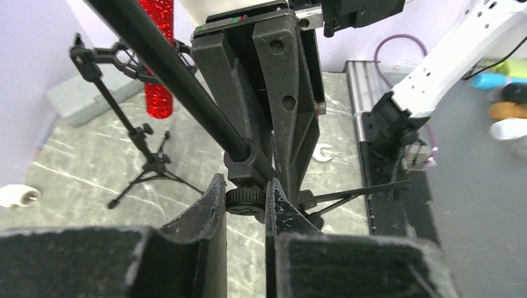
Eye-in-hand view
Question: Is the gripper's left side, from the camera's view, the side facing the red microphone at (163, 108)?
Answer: Yes

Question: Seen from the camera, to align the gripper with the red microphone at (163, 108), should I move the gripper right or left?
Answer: Left

